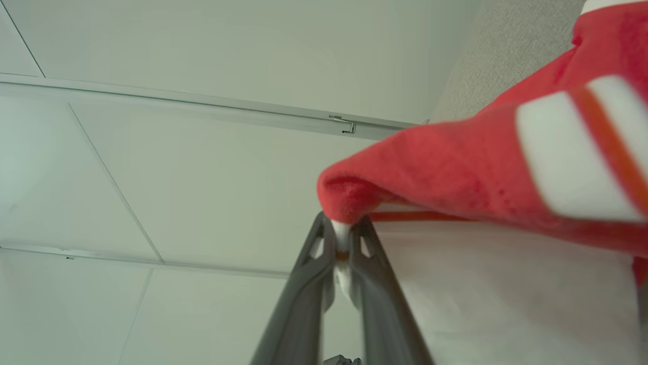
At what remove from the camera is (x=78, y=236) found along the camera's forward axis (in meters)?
1.248

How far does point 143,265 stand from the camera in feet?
4.452

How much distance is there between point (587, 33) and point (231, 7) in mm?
615

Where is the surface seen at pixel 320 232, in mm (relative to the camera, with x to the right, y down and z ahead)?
(-1, 16, 99)

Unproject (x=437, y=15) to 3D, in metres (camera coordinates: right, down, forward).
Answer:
(0.231, -0.339, 0.630)

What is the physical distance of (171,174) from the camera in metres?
0.953

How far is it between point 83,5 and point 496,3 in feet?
2.398

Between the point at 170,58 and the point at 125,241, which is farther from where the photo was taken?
the point at 125,241

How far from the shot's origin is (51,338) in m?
1.165

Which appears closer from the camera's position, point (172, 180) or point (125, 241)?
point (172, 180)

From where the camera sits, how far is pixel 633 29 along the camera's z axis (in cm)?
13.9

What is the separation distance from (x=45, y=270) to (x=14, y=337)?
27.4cm

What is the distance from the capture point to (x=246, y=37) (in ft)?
2.148

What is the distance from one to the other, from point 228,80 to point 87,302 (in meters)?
1.170

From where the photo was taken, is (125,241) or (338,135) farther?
(125,241)

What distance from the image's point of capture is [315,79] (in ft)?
2.392

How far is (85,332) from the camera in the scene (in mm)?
1190

